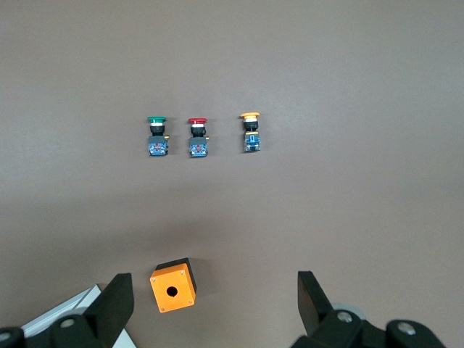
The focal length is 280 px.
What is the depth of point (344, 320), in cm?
10.2
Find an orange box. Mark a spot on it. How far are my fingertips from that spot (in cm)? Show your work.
Where the fingertips would meet: pixel (215, 277), depth ≈ 16.4 cm
Orange box: pixel (172, 282), depth ≈ 56.0 cm
Forward = object depth - fingertip depth = 56.0 - 16.4 = 39.6 cm
Right of the fingertips ≈ -11.1 cm
Down from the fingertips ≈ 15.5 cm
Straight-line distance = sqrt(forward^2 + right^2 + down^2) = sqrt(39.6^2 + (-11.1)^2 + 15.5^2) = 44.0 cm
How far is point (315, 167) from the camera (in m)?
0.606
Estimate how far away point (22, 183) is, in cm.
58.8
